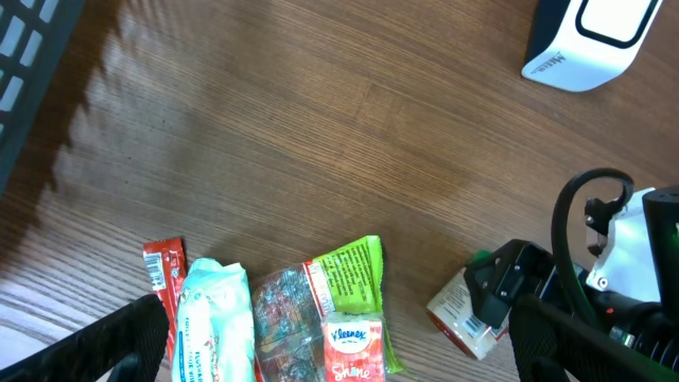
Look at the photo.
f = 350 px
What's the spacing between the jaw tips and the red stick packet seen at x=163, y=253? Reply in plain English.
The Euclidean distance from the gripper fingertips to the red stick packet seen at x=163, y=253 is 269 millimetres.
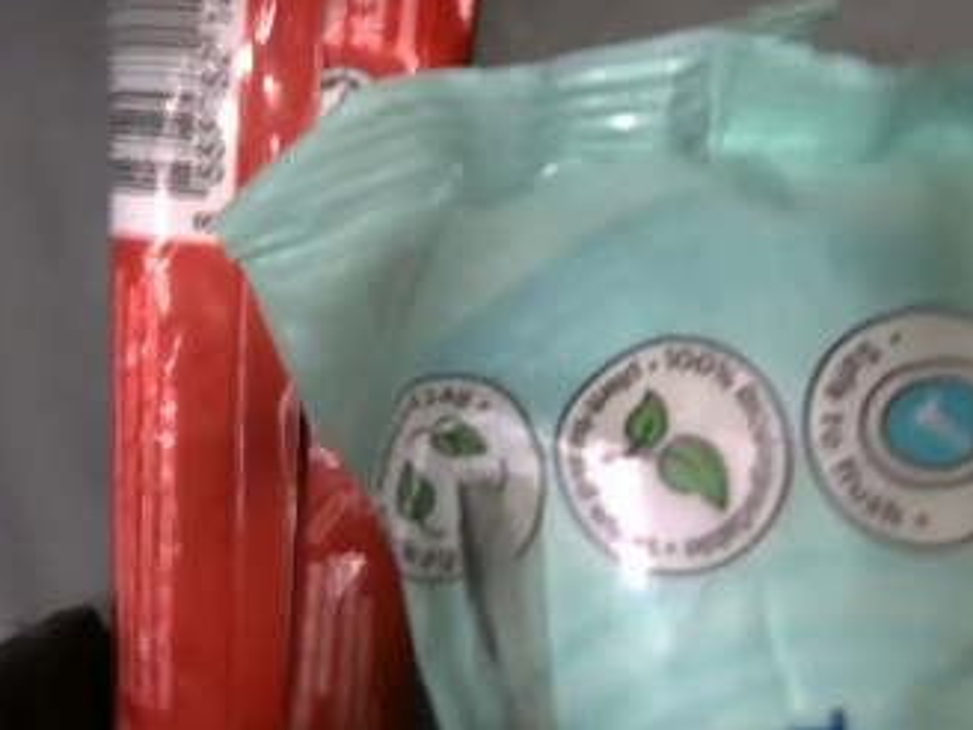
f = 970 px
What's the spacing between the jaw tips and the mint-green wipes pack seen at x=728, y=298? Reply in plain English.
The Euclidean distance from the gripper fingertips to the mint-green wipes pack seen at x=728, y=298 is 41 millimetres.
